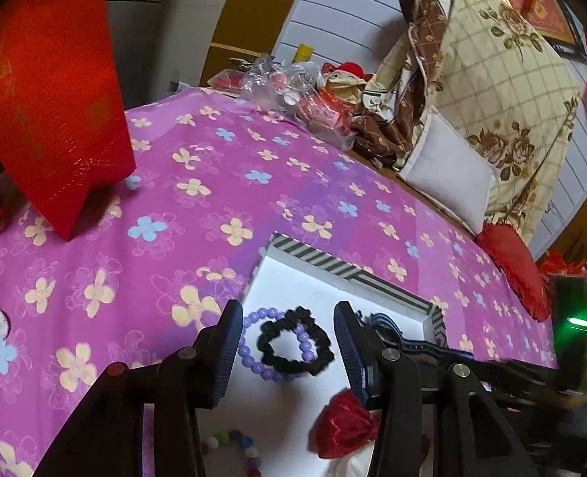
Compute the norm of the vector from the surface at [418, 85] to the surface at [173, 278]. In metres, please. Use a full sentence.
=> A straight line from the surface at [418, 85] to the surface at [173, 278] would be 0.897 m long.
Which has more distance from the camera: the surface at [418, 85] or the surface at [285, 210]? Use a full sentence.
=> Looking at the surface at [285, 210] and the surface at [418, 85], the one further back is the surface at [418, 85].
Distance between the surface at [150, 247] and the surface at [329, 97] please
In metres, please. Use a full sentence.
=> The distance separating the surface at [150, 247] and the surface at [329, 97] is roughly 0.742 m.
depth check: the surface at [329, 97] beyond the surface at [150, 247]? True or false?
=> True
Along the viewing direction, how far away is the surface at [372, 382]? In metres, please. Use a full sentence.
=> The surface at [372, 382] sits 0.065 m from the camera.
